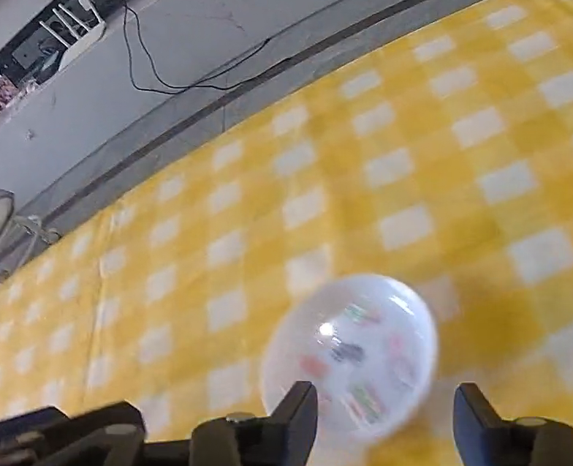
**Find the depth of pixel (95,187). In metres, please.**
Approximately 1.563 m.

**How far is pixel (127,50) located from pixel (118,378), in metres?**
Around 1.353 m.

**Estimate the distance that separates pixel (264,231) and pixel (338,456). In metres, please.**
About 0.167 m, straight-line.

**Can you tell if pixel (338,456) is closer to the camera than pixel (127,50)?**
Yes

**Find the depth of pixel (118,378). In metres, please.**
Approximately 0.362 m.

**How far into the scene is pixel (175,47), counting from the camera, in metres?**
Around 1.510 m.

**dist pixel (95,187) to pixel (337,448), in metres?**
That's roughly 1.468 m.

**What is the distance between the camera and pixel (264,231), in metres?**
Its depth is about 0.364 m.

